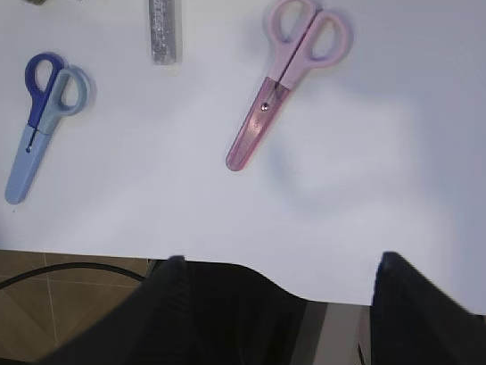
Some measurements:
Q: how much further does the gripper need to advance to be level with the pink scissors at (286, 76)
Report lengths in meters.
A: 0.183
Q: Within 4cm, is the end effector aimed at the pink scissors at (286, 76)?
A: yes
